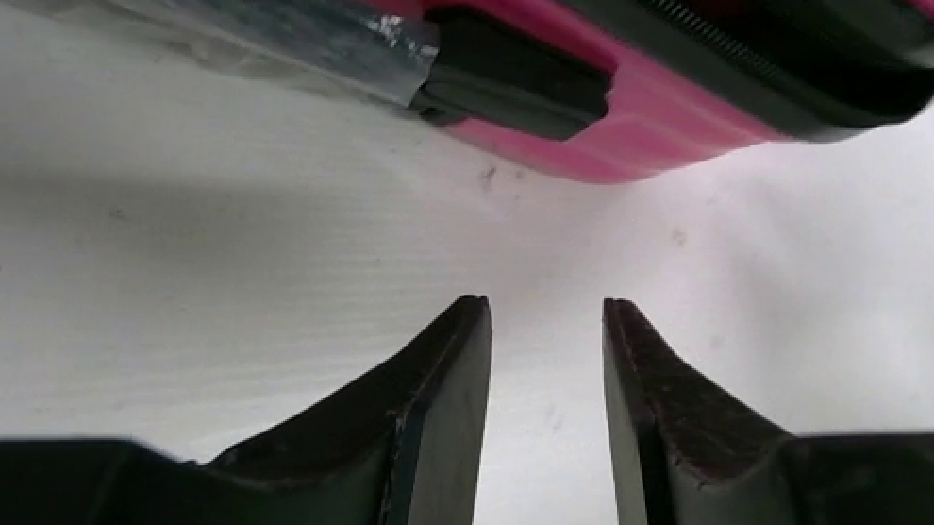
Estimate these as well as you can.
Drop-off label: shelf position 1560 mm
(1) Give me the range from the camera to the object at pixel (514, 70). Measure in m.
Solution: 0.159 m.
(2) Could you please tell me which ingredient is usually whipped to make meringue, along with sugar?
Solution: Egg whites
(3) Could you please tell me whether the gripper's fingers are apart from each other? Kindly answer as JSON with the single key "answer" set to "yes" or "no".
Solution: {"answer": "yes"}
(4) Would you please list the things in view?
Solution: In view are two dark gripper fingers, a pink and black object with a zipper, something in clear plastic, and a pale surface.
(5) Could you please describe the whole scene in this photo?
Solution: A dark two-fingered gripper points in from the bottom edge over a pale, slightly marked surface. At the top, partly out of frame, is a bright pink object with black parts and a zipper, next to something wrapped in clear plastic.
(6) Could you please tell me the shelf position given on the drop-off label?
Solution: 1560 mm
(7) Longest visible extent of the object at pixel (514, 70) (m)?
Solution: 0.039 m.
